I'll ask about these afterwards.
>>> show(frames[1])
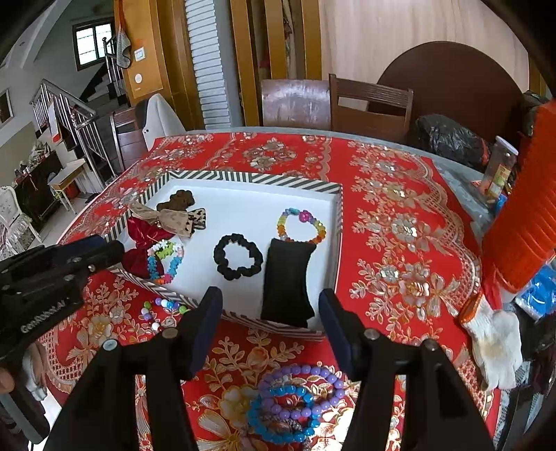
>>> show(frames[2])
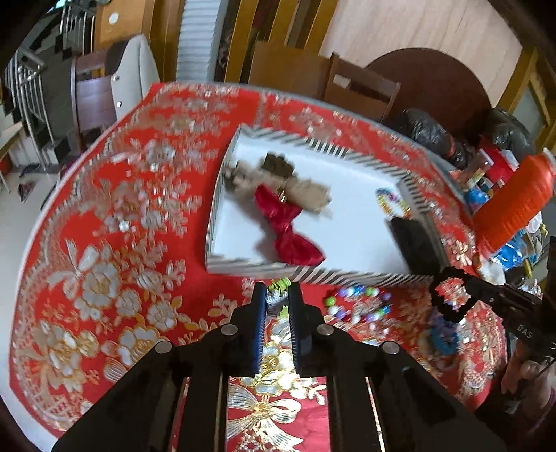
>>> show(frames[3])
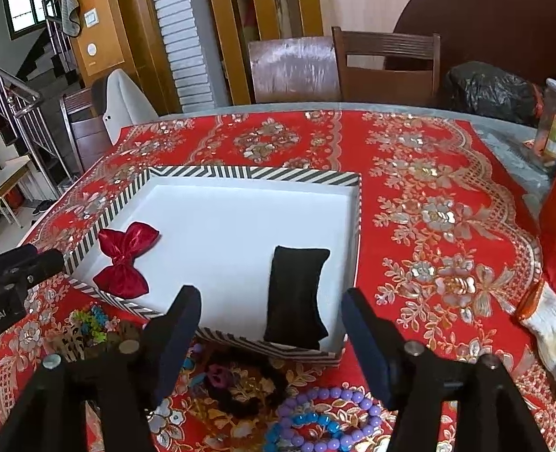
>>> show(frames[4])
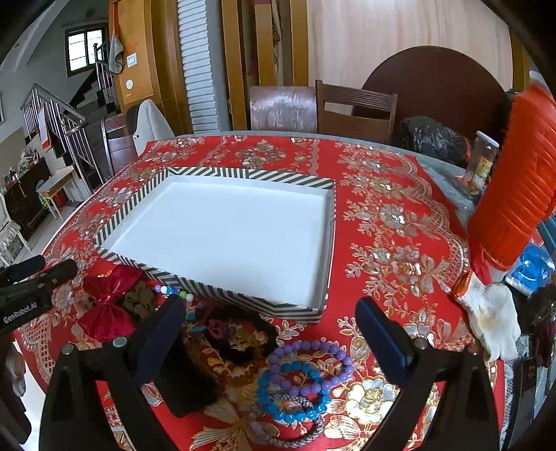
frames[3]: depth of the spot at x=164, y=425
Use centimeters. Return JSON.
{"answer_cm": 17.5}

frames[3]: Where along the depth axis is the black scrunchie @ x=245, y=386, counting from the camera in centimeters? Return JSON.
{"answer_cm": 20.0}

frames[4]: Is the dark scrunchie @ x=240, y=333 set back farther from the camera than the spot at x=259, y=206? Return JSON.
{"answer": false}

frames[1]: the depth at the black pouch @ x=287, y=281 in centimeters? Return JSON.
{"answer_cm": 20.4}

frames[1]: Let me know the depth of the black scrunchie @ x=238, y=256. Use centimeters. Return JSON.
{"answer_cm": 26.6}

